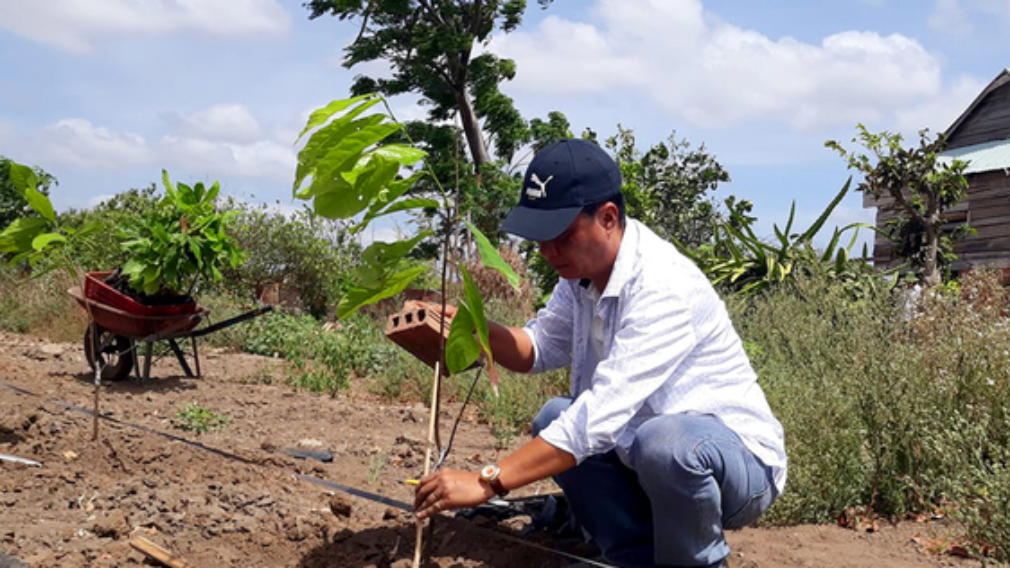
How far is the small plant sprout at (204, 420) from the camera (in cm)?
530.9
